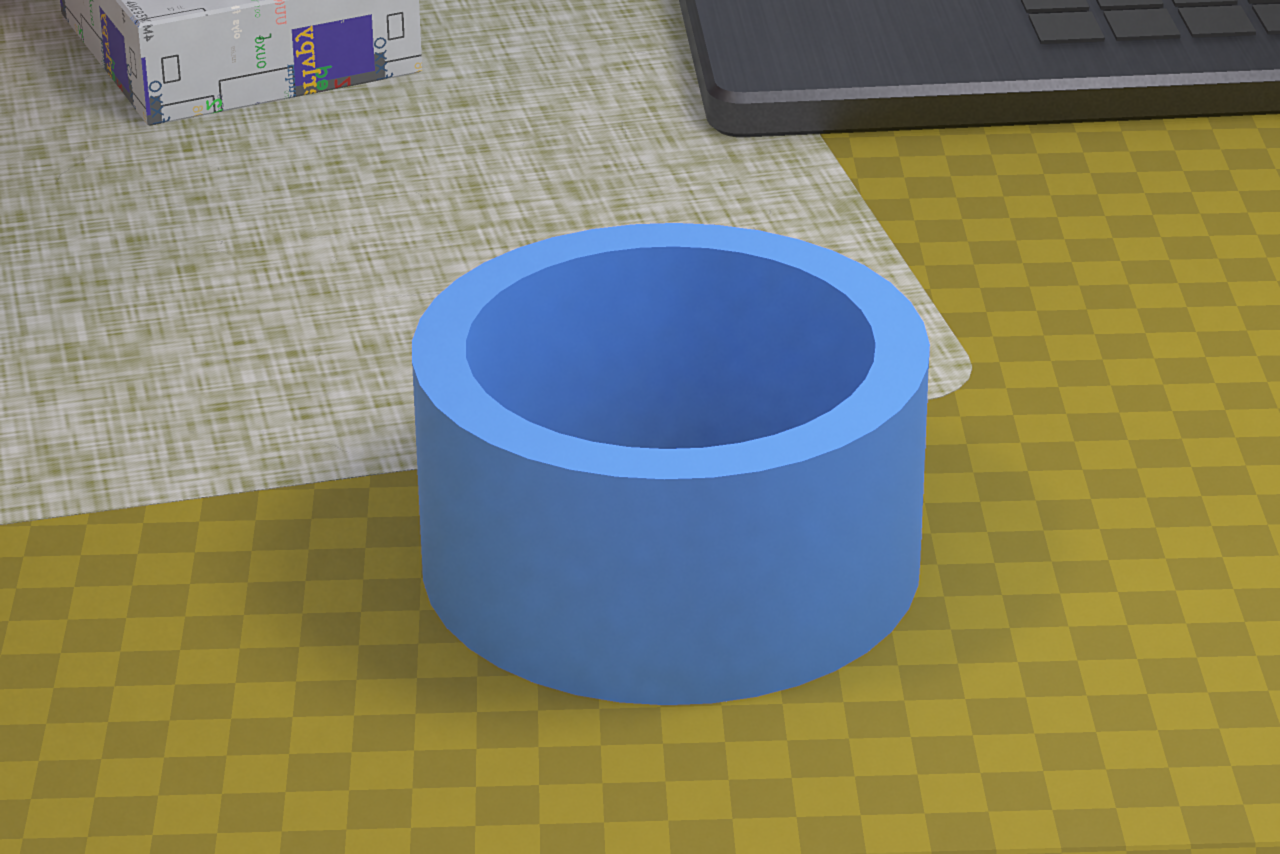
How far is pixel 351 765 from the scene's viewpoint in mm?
572

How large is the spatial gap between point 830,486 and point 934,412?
106mm

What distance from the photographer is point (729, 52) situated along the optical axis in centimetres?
79.9

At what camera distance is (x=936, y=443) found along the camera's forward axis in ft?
2.177

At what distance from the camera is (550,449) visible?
1.870 ft

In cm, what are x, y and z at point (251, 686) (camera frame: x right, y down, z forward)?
(-7.1, 4.7, 59.2)

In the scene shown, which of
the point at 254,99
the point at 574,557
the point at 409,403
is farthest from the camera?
the point at 254,99

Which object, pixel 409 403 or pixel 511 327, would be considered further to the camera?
pixel 409 403

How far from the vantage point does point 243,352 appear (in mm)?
698

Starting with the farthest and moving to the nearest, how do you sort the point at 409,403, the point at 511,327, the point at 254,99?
1. the point at 254,99
2. the point at 409,403
3. the point at 511,327

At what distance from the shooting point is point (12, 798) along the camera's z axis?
0.564 m

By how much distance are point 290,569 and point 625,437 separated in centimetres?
7.6

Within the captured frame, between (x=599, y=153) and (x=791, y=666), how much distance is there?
223mm

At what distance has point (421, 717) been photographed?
0.584 meters

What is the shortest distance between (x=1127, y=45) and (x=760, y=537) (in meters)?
0.275

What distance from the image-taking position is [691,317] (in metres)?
0.643

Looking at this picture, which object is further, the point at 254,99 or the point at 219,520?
the point at 254,99

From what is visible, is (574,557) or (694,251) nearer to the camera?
(574,557)

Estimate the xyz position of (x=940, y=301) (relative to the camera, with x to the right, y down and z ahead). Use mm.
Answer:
(66, -28, 715)

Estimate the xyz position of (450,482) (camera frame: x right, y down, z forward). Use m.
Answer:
(-0.034, 0.010, 0.587)

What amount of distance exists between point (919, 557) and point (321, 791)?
125mm

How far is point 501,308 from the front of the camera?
62.2cm

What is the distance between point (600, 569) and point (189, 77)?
0.869ft
